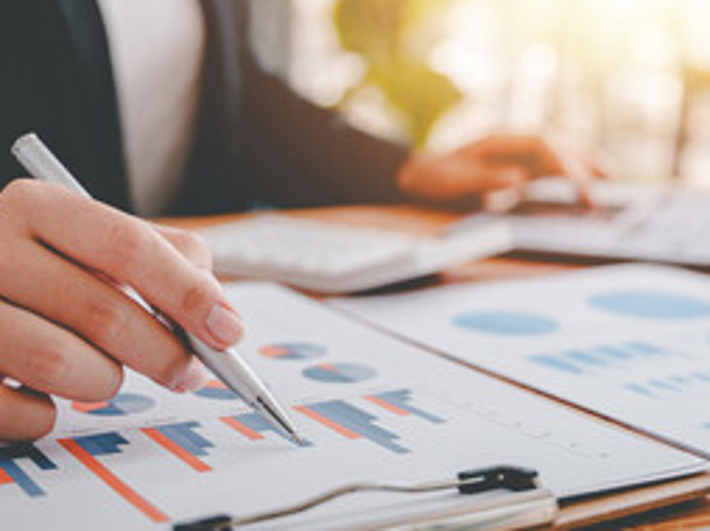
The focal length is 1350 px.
Camera-wise, the black clipboard clip at x=381, y=529 or the silver pen at x=205, y=353, which is closer?
the black clipboard clip
